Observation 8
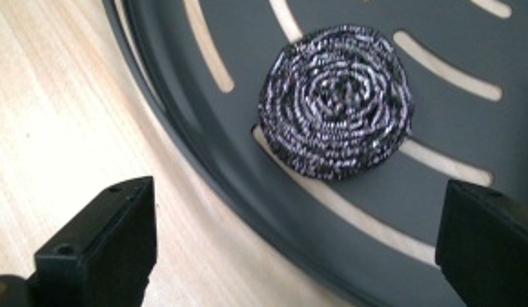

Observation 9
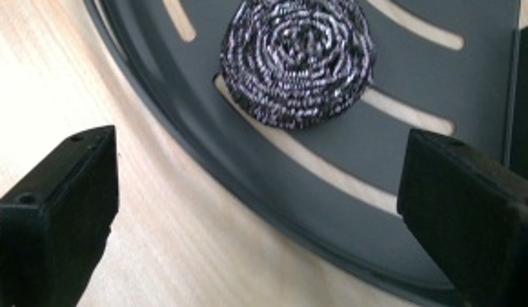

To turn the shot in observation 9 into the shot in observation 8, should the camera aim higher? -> yes
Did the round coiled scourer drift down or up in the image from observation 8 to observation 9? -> up
